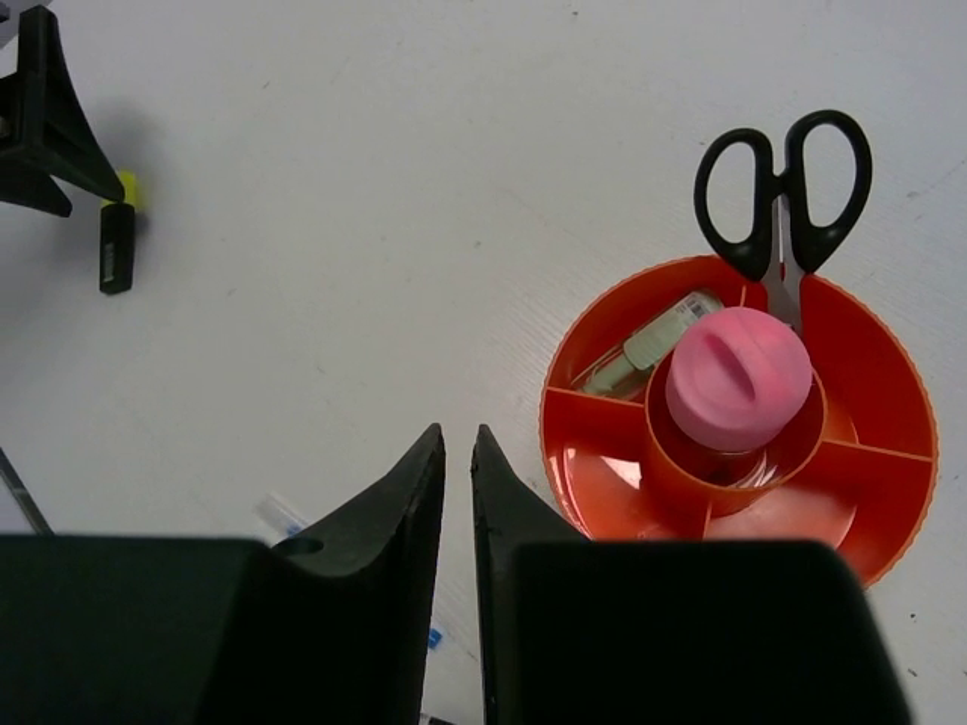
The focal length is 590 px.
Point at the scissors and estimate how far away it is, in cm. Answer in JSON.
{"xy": [783, 242], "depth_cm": 23.8}
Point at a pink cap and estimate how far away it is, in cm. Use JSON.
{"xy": [741, 373], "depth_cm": 17.7}
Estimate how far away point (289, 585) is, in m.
0.04
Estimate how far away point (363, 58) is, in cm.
48.0
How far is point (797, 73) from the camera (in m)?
0.38
